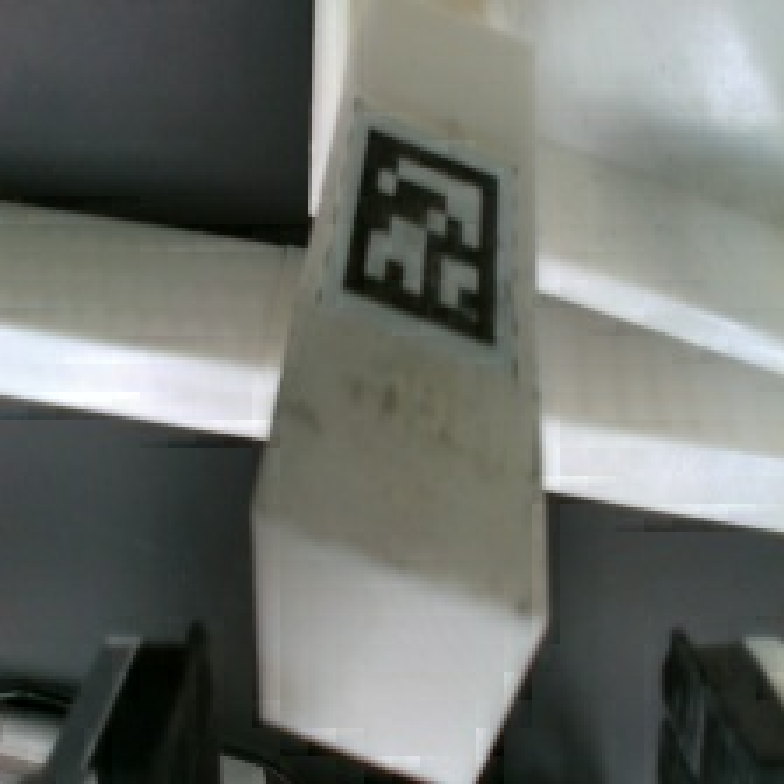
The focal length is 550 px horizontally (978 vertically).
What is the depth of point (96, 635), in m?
0.337
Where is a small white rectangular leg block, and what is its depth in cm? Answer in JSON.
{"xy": [397, 519], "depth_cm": 5.5}
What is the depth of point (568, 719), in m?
0.320
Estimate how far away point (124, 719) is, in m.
0.071
